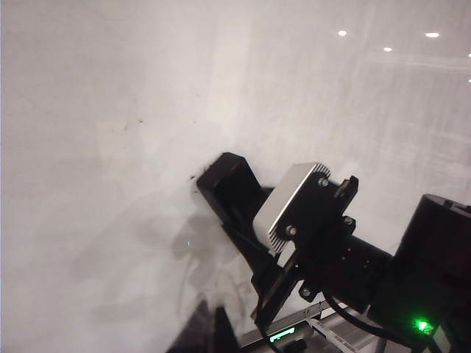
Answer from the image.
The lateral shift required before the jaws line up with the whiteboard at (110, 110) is 91 millimeters to the left.
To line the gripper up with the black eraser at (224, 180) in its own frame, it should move 9 millimeters to the left and 70 millimeters down.
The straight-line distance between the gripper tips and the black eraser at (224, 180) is 211 millimeters.
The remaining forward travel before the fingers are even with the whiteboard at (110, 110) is 179 millimeters.
